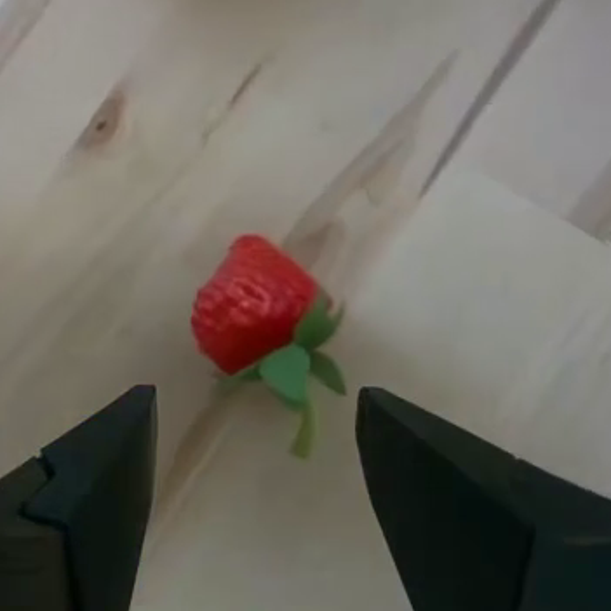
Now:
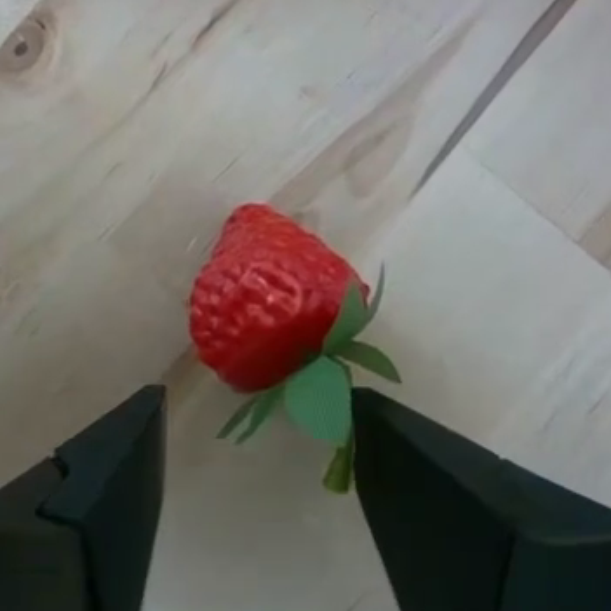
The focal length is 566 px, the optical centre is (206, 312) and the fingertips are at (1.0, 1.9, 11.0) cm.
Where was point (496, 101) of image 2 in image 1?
[485, 113]
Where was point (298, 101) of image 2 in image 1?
[317, 136]
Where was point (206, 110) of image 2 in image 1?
[245, 154]
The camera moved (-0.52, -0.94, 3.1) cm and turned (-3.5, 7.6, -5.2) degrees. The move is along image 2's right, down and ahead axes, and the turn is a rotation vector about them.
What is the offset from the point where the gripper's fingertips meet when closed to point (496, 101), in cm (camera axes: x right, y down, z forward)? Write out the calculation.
Same point in image 1: (485, 113)
Lens distortion: small
Corrected for the turn = (485, 113) rotated by (3.5, -7.6, 5.2) degrees = (419, 108)
Parallax in x = 419 − 496 = -77 px
Pixels from centre = 419 − 206 = 213 px
Depth = (focal length × move right − pixels from centre × move ahead) / parallax = (566 × (-0.52) − 213 × 3.1) / (-77) = (-294.32 − 660.3) / (-77) = -954.62 / (-77) = 12.4 cm
Right of the camera = (x − centre x) × depth / focal length = (496 − 206) × 12.4 / 566 = 6.4 cm
Down from the camera = (y − centre y) × depth / focal length = (101 − 312) × 12.4 / 566 = -4.6 cm
Offset = (right, down, depth) − fingertips = (6.4, -4.6, 12.4) − (1.0, 1.9, 11.0) = (5.4, -6.5, 1.4) cm
Between the fingers? no
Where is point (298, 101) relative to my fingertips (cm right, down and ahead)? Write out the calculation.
Same point in image 1: (317, 136)
Lens distortion: small
Corrected for the turn = (317, 136) rotated by (3.5, -7.6, 5.2) degrees = (259, 109)
Parallax in x = 259 − 298 = -39 px
Pixels from centre = 259 − 206 = 53 px
Depth = (focal length × move right − pixels from centre × move ahead) / parallax = (566 × (-0.52) − 53 × 3.1) / (-39) = (-294.32 − 164.3) / (-39) = -458.62 / (-39) = 11.8 cm
Right of the camera = (x − centre x) × depth / focal length = (298 − 206) × 11.8 / 566 = 1.9 cm
Down from the camera = (y − centre y) × depth / focal length = (101 − 312) × 11.8 / 566 = -4.4 cm
Offset = (right, down, depth) − fingertips = (1.9, -4.4, 11.8) − (1.0, 1.9, 11.0) = (0.9, -6.3, 0.8) cm
Between the fingers? no
